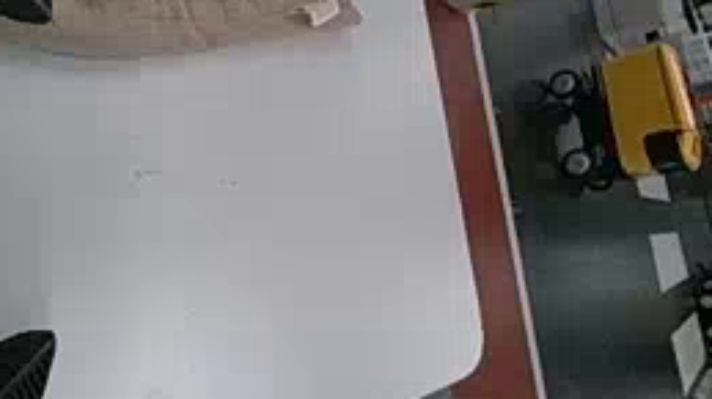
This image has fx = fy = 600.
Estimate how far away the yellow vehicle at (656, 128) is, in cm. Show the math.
Real size ≈ 74.1 cm
Edge pixels: (640, 50), (665, 172)
Size in the image = √((665 - 640)² + (172 - 50)²) = 125 px
Distance = focal length × real size / size in the image = 600 × 74.1 / 125 = 355.7 cm
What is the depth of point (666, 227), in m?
6.484
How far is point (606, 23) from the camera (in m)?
5.850
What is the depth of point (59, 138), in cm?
23.2
